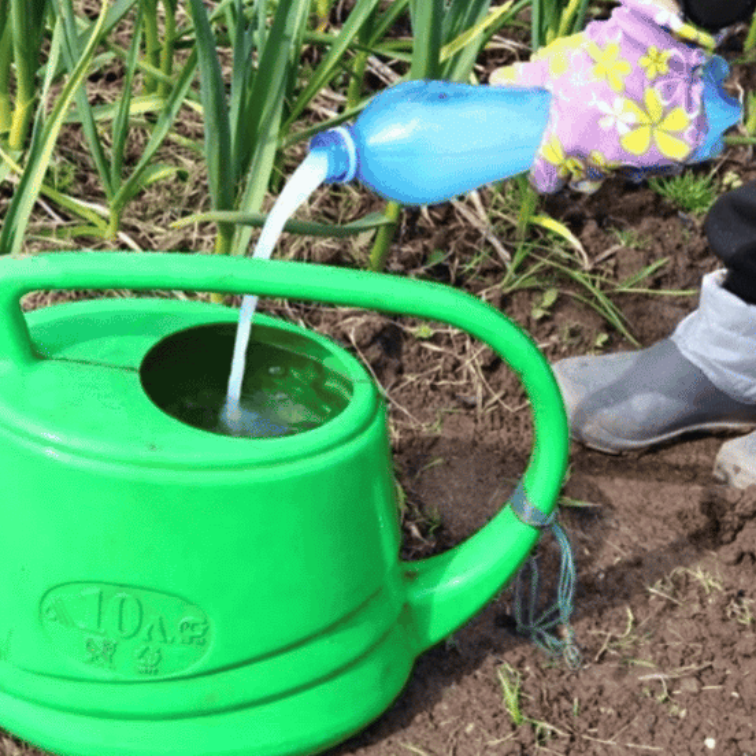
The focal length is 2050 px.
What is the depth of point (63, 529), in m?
1.084
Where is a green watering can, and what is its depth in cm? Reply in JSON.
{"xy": [141, 496], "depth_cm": 106.7}
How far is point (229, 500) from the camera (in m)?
1.071
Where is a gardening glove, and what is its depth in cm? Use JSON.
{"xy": [626, 97], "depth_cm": 117.7}
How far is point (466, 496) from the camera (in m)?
1.398
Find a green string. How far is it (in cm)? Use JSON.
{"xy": [552, 608], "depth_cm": 130.3}
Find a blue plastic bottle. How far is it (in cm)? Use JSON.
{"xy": [437, 139], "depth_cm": 121.3}
